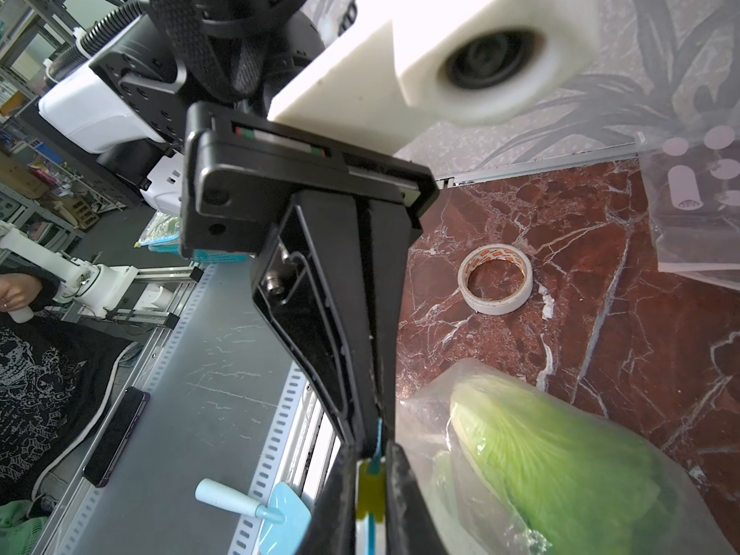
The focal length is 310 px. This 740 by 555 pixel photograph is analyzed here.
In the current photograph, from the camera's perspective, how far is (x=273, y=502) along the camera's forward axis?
0.409 metres

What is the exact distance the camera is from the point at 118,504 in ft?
1.737

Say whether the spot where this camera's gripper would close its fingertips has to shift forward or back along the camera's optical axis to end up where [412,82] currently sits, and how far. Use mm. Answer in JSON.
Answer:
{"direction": "back", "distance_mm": 20}

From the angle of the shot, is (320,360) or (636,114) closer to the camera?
(320,360)

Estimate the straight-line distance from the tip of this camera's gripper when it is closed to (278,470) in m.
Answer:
0.417

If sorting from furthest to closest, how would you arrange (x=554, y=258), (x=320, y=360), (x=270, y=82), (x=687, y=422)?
(x=554, y=258), (x=687, y=422), (x=270, y=82), (x=320, y=360)

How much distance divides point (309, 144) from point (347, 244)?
37mm

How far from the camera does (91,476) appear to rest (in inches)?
22.50

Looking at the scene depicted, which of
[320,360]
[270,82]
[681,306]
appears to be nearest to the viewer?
[320,360]

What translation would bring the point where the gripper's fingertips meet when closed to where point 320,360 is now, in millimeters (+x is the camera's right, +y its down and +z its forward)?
(-19, -21, 26)

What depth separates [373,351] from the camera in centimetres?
10.4

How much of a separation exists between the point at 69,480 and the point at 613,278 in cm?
110.2

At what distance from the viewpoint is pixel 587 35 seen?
6.8cm

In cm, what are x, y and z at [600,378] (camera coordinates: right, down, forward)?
(24.6, 10.0, 33.5)

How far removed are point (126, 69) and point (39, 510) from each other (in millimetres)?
1050

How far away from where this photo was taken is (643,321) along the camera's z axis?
0.344 meters

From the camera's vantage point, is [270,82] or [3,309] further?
[3,309]

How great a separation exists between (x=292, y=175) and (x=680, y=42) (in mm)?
568

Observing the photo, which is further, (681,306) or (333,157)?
(681,306)

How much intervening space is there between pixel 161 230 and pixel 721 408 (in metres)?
0.885

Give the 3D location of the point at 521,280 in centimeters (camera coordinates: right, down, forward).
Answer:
(20.3, 0.4, 42.3)

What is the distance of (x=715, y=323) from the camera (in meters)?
0.318

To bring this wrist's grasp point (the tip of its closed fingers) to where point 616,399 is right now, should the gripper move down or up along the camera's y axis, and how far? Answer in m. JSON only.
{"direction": "down", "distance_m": 0.065}

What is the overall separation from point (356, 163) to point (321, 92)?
3.0cm

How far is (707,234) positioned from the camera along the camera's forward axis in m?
0.344

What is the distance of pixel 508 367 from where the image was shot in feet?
1.240

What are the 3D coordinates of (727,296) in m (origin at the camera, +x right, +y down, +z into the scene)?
(0.368, 0.018, 0.324)
